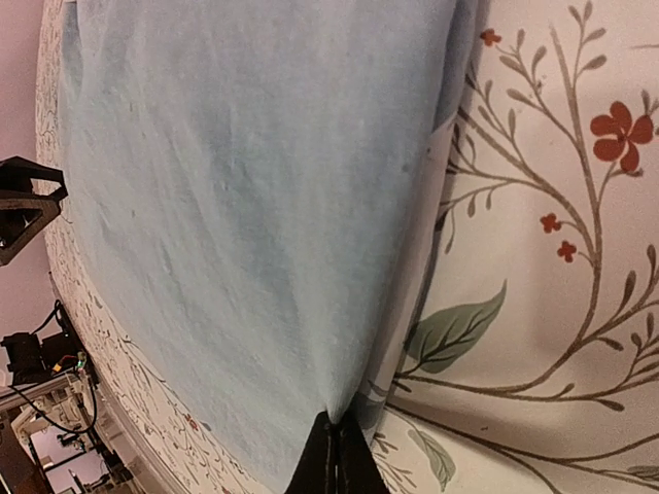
Would you say the point at column 251, row 403 is behind the point at column 28, row 290, depth-wise, from the camera's view? Answer in JSON. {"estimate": false}
Looking at this photo, what's the depth of the point at column 290, row 64 (millimetres)? Answer in JSON. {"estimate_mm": 85}
Looking at this photo, what's the depth of the point at column 441, row 286 (millimetres)? Answer in JSON. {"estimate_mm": 80}
Estimate the camera's range to the point at column 563, row 388. Give it in millimetres. Answer in JSON. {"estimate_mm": 65}
Which would the camera see as farther away: the point at column 71, row 341 or the point at column 428, row 358? Answer in JSON. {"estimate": "point at column 71, row 341"}
Compute the norm of the vector from the point at column 441, row 286 to the point at column 428, row 358. Give it in millimetres. Answer in JSON. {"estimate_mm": 21}
